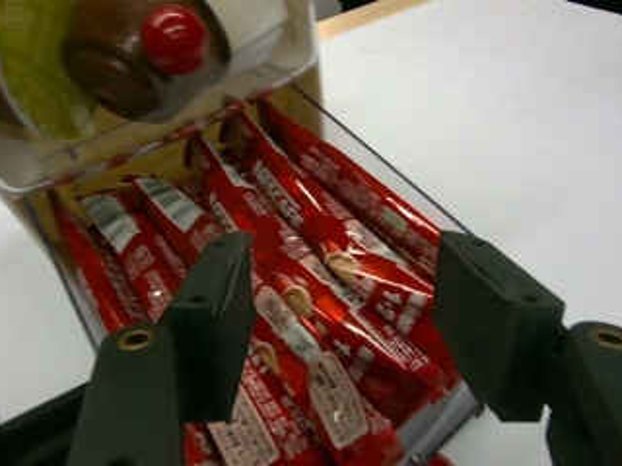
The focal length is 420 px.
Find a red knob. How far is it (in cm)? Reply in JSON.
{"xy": [175, 33], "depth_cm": 10.9}
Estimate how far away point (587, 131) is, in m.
0.290
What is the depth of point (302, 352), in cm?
12.9
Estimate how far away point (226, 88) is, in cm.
15.4
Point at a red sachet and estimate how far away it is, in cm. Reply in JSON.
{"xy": [103, 280], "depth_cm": 14.5}
